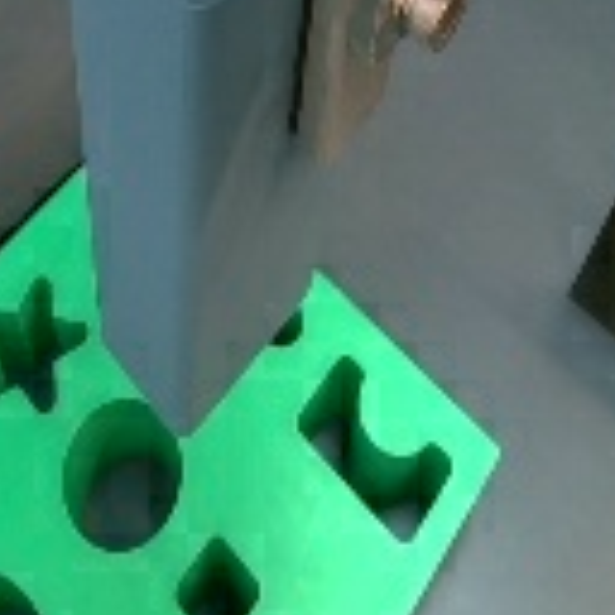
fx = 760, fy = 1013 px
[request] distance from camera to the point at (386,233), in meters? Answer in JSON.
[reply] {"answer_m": 0.454}
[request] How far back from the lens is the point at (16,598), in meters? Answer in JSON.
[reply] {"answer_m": 0.327}
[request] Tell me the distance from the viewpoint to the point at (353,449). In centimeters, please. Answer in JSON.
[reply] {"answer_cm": 37.2}
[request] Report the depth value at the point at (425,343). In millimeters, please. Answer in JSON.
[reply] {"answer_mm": 426}
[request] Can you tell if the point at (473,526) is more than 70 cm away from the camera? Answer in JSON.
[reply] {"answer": false}
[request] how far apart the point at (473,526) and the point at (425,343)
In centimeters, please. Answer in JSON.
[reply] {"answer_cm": 7.6}
